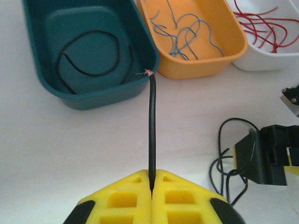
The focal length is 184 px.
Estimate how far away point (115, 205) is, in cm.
6.7
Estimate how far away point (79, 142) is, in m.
0.26
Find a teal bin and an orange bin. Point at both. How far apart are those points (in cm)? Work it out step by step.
Teal bin: at (94, 95), depth ~ 22.7 cm
Orange bin: at (201, 67), depth ~ 29.2 cm
Difference across the image ~ 15.9 cm
Depth difference = 29.2 - 22.7 = 6.5 cm
Total distance = sqrt(difference across the image**2 + depth difference**2) = sqrt(15.9**2 + 6.5**2) = 17.2 cm
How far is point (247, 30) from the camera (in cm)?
42.1
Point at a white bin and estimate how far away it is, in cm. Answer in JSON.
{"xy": [262, 63], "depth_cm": 34.0}
